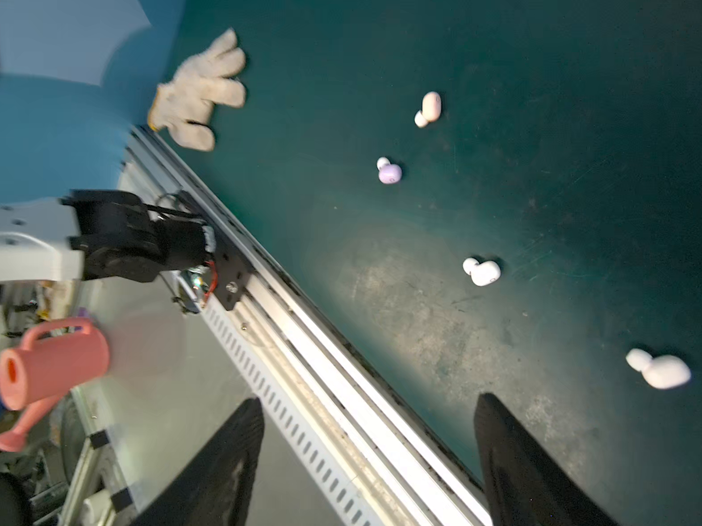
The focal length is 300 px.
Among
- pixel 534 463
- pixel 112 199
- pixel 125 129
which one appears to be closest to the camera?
pixel 534 463

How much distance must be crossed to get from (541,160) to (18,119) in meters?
0.71

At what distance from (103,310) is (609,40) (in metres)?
0.84

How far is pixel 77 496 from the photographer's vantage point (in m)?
0.64

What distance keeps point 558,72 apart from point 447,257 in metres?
0.15

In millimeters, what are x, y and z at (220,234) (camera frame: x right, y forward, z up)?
(-177, 414, 39)

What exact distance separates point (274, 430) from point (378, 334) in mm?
183

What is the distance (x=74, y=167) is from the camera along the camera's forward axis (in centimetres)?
54.6

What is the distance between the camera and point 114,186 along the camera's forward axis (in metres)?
0.61

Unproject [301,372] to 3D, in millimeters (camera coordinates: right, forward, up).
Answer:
(-55, 349, -114)

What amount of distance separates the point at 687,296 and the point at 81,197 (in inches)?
20.35

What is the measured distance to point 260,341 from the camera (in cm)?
38.0

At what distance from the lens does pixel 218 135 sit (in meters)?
0.42

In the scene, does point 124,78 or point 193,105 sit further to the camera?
point 124,78

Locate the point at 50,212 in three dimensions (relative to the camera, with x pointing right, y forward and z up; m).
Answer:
(-0.292, 0.300, 0.047)

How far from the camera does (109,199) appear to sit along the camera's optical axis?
33.4cm

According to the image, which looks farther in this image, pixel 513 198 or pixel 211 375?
pixel 211 375

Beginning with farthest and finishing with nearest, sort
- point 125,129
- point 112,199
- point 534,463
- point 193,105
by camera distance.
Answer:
point 125,129, point 193,105, point 112,199, point 534,463

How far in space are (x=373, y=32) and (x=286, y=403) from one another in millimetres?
385

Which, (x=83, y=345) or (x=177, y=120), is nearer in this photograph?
(x=177, y=120)

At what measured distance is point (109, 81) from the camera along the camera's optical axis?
503 millimetres

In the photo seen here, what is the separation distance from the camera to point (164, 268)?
1.233 feet

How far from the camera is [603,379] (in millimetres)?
201
